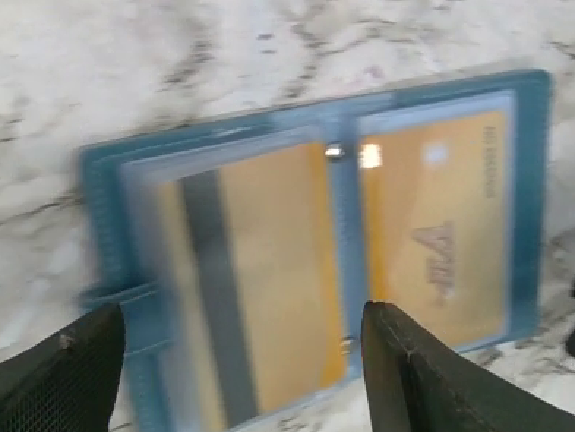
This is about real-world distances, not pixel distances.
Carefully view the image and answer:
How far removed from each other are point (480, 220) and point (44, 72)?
15.3 centimetres

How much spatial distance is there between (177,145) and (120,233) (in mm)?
31

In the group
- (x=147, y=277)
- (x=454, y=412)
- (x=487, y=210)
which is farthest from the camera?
(x=487, y=210)

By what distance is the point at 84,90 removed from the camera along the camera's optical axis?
0.567ft

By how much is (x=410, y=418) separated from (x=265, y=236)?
106mm

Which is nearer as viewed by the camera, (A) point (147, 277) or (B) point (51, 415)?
(B) point (51, 415)

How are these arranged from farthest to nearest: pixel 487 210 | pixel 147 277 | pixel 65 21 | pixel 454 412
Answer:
1. pixel 487 210
2. pixel 147 277
3. pixel 65 21
4. pixel 454 412

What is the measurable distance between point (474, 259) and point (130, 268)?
0.408ft

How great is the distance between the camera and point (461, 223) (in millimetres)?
227

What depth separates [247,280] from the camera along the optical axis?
8.03 inches

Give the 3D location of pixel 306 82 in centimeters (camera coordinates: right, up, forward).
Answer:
(0.6, 4.1, 19.7)

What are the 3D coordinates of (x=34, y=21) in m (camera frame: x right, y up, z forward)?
(-0.066, 0.050, 0.164)

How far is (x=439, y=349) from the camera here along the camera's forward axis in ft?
0.363

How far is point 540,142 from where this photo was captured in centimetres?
23.3

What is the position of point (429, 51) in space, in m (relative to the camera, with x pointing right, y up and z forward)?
(0.046, 0.054, 0.211)

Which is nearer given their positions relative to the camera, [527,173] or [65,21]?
[65,21]

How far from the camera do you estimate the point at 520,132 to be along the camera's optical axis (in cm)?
22.7

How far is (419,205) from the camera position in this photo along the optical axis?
21.9 cm

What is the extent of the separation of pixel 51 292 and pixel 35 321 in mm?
10

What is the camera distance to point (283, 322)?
0.697ft

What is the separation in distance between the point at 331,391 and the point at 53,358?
0.151 meters

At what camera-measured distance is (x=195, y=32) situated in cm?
18.0

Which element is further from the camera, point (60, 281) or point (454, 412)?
point (60, 281)
